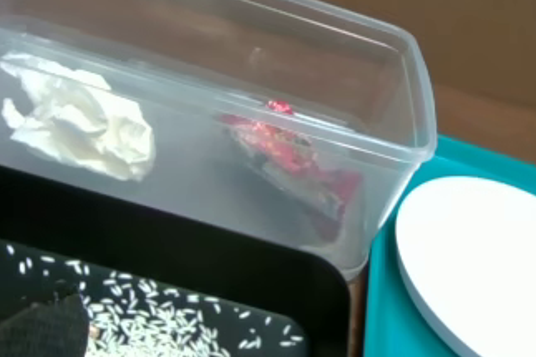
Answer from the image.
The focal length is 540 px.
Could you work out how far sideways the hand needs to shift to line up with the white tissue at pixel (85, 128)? 133 mm to the left
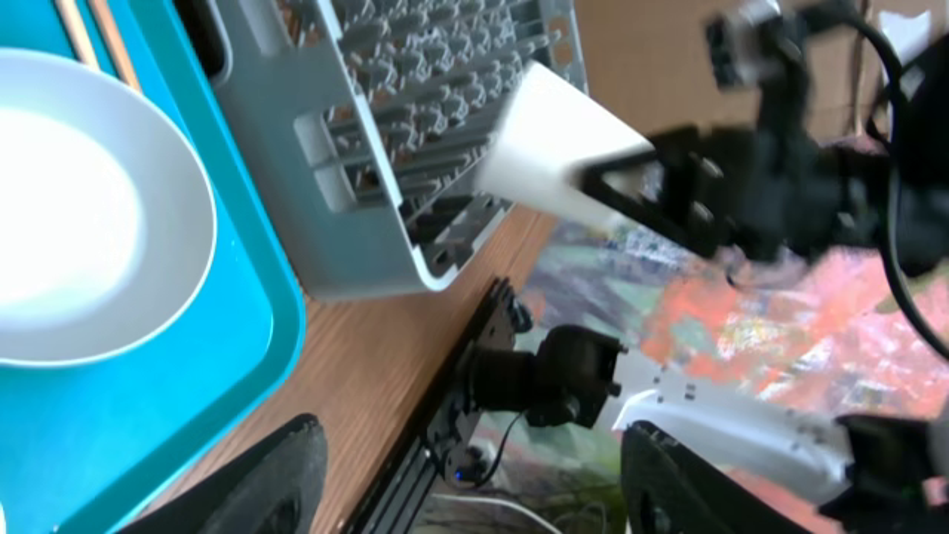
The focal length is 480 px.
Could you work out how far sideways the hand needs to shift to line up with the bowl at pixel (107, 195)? 183 mm to the left
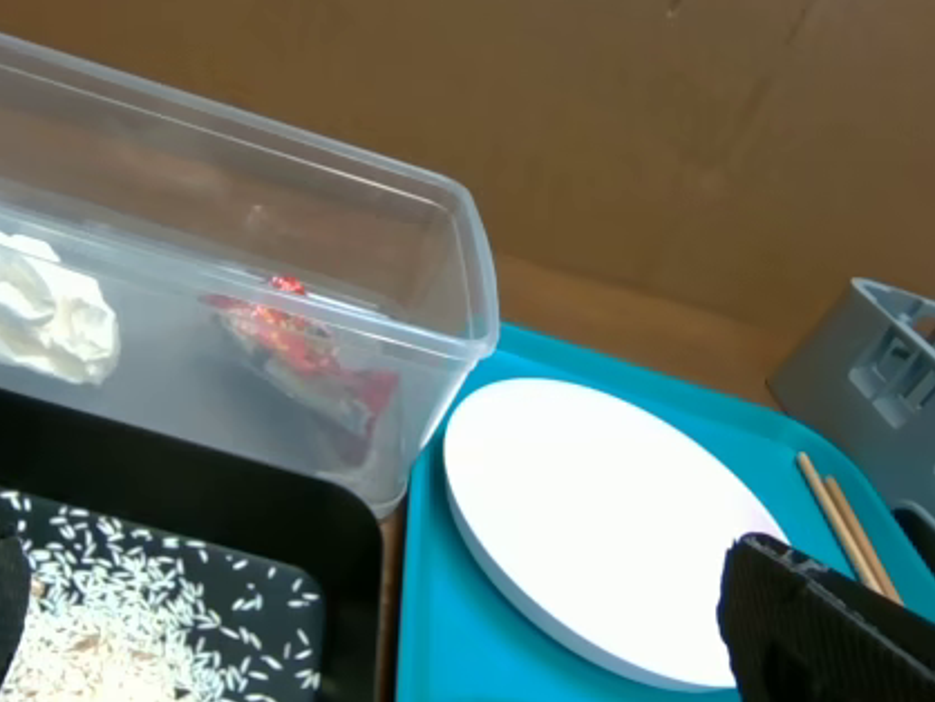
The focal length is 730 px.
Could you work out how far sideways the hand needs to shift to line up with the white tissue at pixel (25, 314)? 132 mm to the left
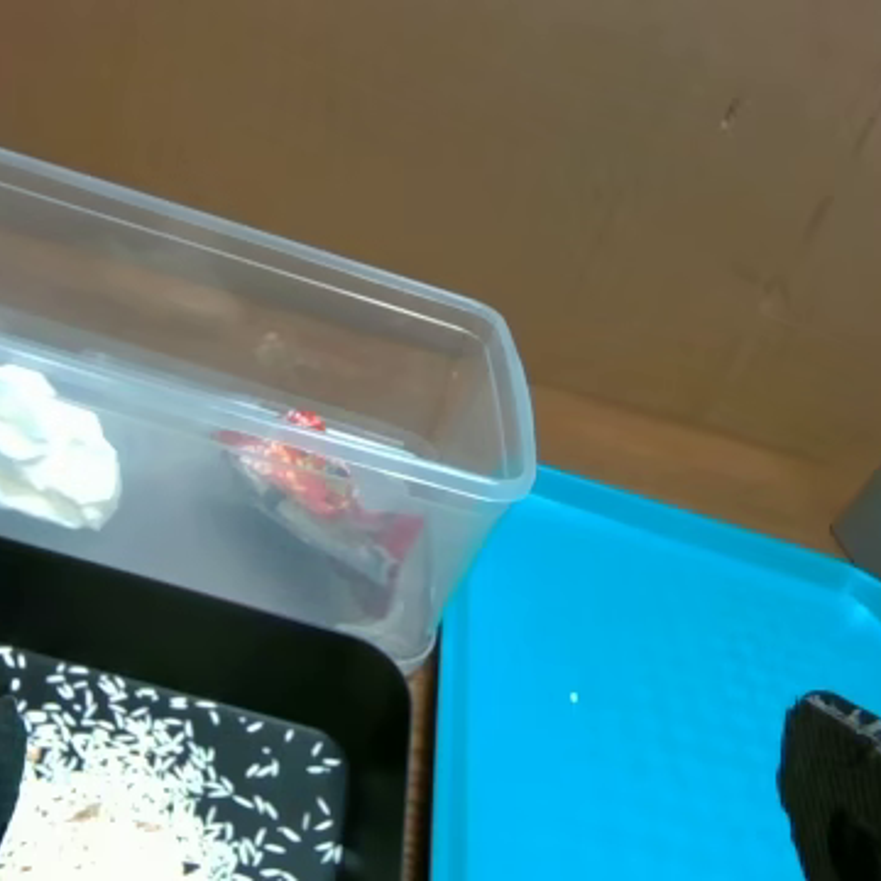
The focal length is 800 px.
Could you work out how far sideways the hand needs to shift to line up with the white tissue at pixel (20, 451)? 134 mm to the left
